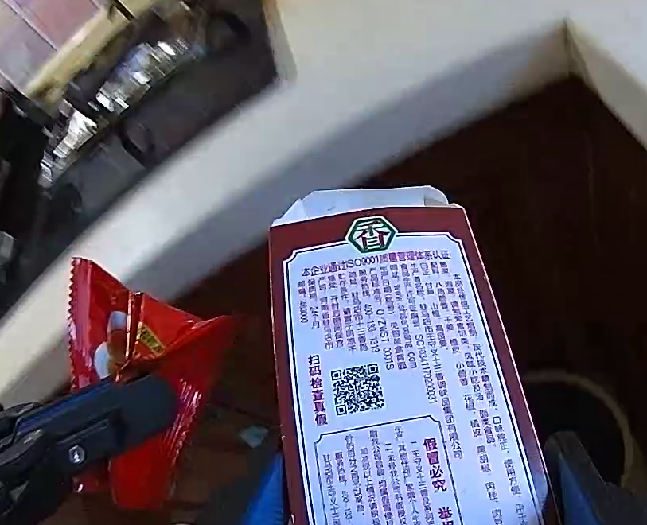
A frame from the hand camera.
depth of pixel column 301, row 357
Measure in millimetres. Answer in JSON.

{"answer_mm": 111}

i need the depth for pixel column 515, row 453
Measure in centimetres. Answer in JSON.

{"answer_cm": 8.8}

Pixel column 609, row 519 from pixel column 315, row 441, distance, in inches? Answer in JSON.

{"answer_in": 2.4}

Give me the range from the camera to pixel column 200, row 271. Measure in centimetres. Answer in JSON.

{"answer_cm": 27.2}

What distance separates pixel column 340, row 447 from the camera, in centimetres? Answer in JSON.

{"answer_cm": 9.5}

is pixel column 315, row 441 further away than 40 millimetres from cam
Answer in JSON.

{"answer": true}

